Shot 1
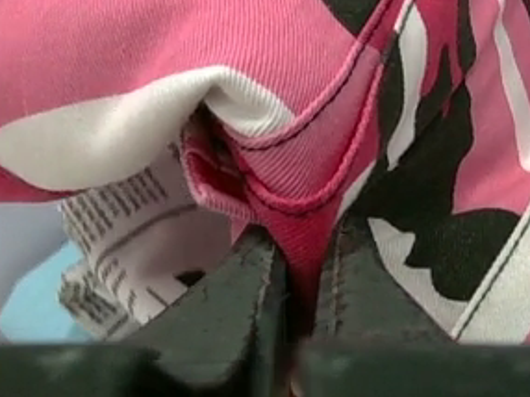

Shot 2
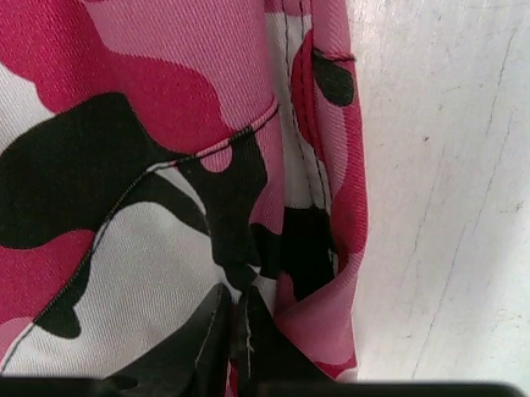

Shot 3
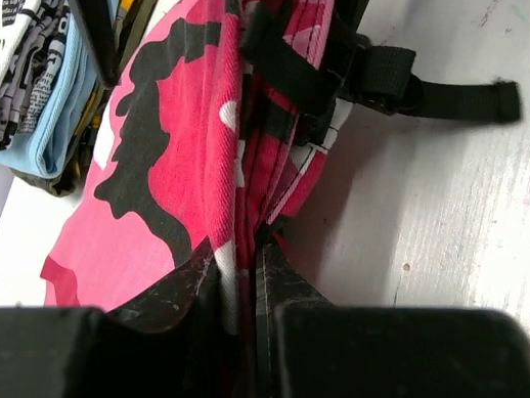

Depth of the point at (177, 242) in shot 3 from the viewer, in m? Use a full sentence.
The scene depth at the point at (177, 242) in shot 3 is 0.171 m.
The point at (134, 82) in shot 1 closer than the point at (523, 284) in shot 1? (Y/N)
Y.
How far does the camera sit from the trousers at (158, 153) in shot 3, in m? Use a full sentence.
The range from the camera to the trousers at (158, 153) in shot 3 is 0.198 m.
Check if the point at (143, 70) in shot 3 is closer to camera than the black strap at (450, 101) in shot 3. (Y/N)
N.
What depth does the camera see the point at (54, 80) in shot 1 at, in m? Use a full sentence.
The image puts the point at (54, 80) in shot 1 at a depth of 0.131 m.
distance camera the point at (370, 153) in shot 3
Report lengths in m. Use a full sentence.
The scene depth at the point at (370, 153) in shot 3 is 0.167 m.
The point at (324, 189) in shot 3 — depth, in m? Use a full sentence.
Along the camera's viewing axis, the point at (324, 189) in shot 3 is 0.178 m out.
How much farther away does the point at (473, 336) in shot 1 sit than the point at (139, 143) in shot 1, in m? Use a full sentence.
The extra depth of the point at (473, 336) in shot 1 over the point at (139, 143) in shot 1 is 0.022 m.
